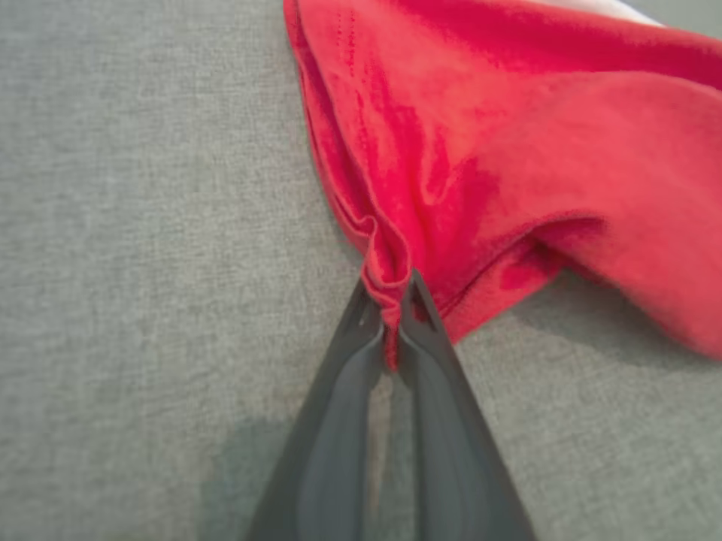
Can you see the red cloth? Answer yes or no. Yes.
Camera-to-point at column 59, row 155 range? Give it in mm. 104 mm.
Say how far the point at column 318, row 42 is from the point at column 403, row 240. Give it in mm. 77 mm.
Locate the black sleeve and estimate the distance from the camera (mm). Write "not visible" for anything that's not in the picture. not visible
